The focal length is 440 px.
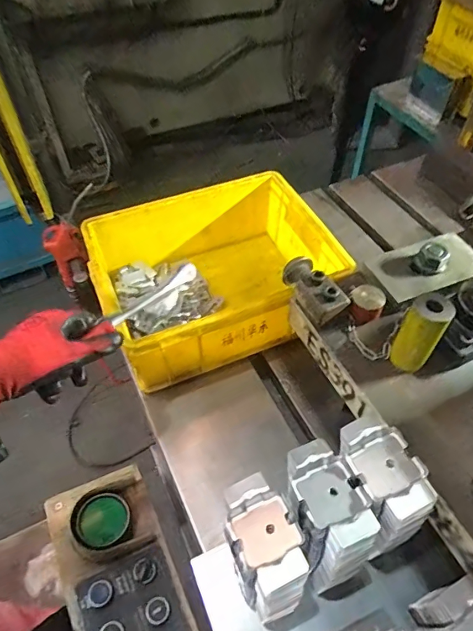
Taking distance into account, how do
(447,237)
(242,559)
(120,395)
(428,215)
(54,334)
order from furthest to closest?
(120,395), (428,215), (447,237), (54,334), (242,559)

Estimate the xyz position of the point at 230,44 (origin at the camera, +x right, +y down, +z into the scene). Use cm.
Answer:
(-3.1, -144.4, 235.9)

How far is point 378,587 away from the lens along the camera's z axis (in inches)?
19.11

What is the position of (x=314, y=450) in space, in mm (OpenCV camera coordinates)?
(71, 123, 404)

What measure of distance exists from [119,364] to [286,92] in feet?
6.089

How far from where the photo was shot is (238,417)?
62.7 cm

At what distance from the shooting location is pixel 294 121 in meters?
2.716

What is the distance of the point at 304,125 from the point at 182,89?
76.0 cm

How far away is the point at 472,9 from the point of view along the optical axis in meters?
1.182

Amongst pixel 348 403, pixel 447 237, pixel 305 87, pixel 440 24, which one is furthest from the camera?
pixel 305 87

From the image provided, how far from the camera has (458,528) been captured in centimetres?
41.3

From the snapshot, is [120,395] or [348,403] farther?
[120,395]

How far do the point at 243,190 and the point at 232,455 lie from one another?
43.2cm

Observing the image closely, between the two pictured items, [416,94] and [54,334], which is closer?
[54,334]

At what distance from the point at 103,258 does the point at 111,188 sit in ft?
7.293

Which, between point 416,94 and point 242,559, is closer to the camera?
point 242,559

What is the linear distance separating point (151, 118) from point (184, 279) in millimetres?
2320

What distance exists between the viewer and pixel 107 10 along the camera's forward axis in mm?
2209

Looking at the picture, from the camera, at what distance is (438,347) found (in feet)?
1.653

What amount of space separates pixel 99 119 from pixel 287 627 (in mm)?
2522

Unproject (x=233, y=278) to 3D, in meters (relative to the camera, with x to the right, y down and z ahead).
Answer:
(-0.005, -0.064, 0.774)

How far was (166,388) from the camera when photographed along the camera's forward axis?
64.2 cm

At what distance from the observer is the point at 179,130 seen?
268.6 cm
